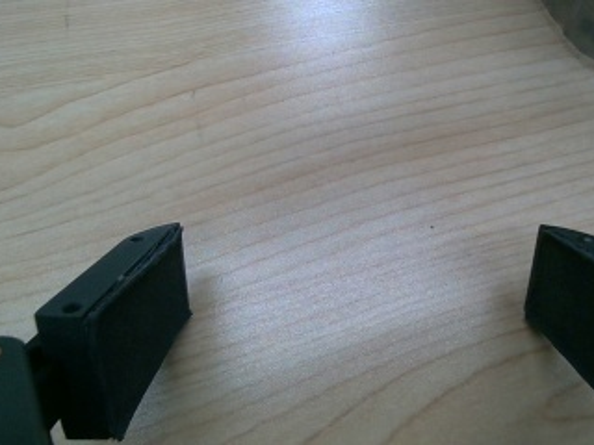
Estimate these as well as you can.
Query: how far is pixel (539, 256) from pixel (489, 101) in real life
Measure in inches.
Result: Approximately 2.8 inches
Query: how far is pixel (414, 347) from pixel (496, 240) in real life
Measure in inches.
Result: Approximately 1.5 inches
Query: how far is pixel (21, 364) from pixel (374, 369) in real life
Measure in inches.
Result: Approximately 2.7 inches
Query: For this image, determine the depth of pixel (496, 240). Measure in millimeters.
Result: Approximately 106 millimeters
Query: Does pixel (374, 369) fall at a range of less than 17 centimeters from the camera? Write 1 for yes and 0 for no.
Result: 1
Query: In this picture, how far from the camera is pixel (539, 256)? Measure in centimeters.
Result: Approximately 7.7 centimeters
